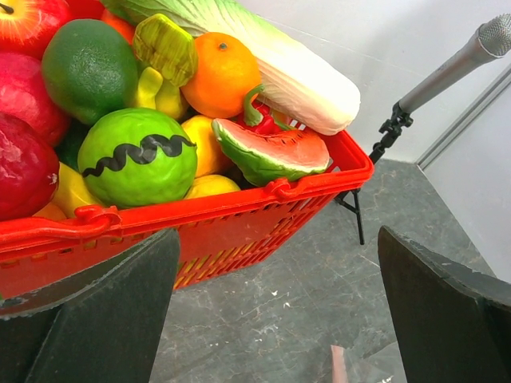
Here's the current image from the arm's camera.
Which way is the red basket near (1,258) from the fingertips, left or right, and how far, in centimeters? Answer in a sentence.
In the left-right direction, the red basket near (1,258) is displaced from the claw by 15.3 cm to the left.
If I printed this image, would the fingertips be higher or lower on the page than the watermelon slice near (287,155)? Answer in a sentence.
In the image, the fingertips appear lower than the watermelon slice near (287,155).
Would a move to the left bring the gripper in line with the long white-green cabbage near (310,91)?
nope
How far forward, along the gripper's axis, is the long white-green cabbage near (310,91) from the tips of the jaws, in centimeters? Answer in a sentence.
Moving straight along its axis, the tool tip reaches the level of the long white-green cabbage near (310,91) after 22.2 cm.
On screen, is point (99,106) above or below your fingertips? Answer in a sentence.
Point (99,106) appears above the fingertips in the frame.
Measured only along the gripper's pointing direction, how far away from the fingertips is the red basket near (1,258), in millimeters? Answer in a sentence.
Along where the gripper points, the separation between its tips and the red basket near (1,258) is 12 mm.
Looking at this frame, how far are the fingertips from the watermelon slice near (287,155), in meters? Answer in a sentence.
The straight-line distance between the gripper tips and the watermelon slice near (287,155) is 0.182 m.
